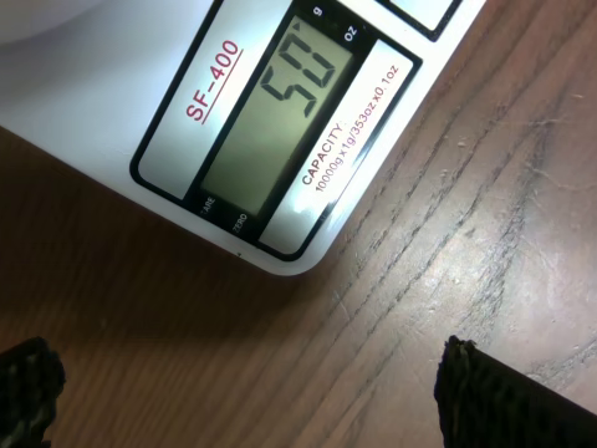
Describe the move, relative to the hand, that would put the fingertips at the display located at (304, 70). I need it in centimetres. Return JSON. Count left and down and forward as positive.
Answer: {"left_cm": -1.5, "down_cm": -6.2, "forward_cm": 4.8}
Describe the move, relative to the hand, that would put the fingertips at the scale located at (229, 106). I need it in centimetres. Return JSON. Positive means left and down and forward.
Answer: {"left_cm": 0.6, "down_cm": -5.2, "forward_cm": 4.4}
